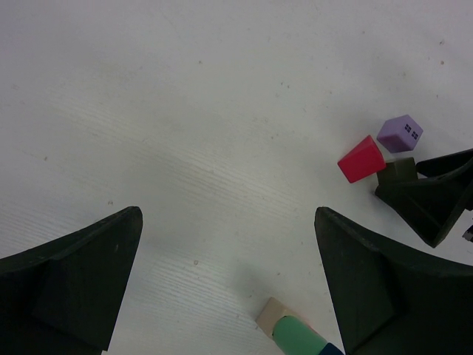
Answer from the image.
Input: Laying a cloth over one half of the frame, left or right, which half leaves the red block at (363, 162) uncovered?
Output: left
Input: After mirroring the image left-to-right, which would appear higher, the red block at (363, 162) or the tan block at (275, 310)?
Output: the red block
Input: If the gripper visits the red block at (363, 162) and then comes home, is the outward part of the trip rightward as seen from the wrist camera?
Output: yes
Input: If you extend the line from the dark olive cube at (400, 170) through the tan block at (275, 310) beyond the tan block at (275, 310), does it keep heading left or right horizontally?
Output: left
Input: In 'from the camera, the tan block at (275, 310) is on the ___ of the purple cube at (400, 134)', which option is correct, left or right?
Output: left
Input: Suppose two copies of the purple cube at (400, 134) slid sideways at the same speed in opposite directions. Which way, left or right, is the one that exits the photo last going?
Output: left
